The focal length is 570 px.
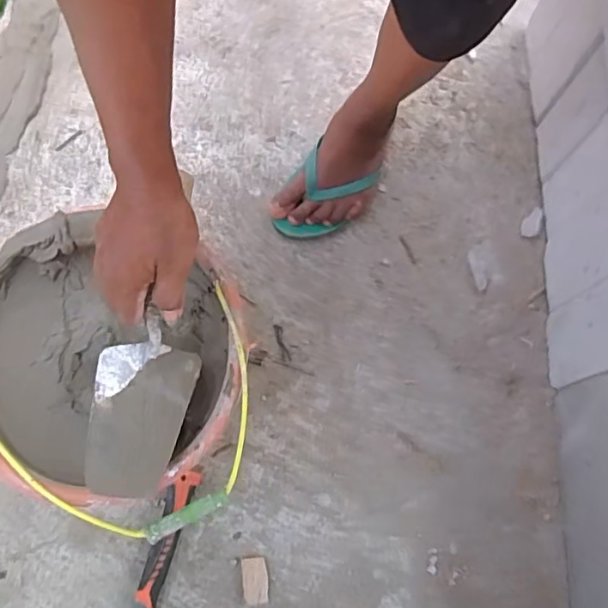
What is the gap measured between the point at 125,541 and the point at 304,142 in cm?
58.8

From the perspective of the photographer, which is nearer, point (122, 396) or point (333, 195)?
point (122, 396)

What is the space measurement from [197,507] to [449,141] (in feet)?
2.125

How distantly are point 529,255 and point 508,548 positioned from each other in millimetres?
380

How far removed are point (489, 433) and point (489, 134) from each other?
443 mm

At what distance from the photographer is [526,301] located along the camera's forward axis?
79.4 cm

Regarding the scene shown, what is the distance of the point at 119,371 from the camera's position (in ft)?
1.691

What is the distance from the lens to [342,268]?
31.22 inches

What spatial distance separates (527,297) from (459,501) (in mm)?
283

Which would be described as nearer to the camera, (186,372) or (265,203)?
(186,372)

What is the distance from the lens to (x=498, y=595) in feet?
2.217

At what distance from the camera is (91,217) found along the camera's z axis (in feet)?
1.903

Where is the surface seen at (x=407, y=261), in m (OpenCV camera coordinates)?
(0.140, -0.059, 0.797)

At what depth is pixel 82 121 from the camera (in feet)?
2.746

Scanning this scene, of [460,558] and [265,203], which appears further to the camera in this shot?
[265,203]

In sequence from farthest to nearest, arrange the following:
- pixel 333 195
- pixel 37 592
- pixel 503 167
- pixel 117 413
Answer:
pixel 503 167, pixel 333 195, pixel 37 592, pixel 117 413

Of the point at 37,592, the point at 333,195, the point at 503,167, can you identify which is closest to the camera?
the point at 37,592

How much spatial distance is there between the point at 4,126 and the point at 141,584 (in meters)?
0.661

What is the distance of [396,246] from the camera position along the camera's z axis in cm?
80.4

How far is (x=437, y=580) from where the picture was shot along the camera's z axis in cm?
67.8

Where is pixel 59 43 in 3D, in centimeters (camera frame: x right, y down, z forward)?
(-39.0, -41.6, 87.5)

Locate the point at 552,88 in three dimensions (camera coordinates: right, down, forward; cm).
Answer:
(35.0, -30.6, 83.6)

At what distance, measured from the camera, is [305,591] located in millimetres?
665
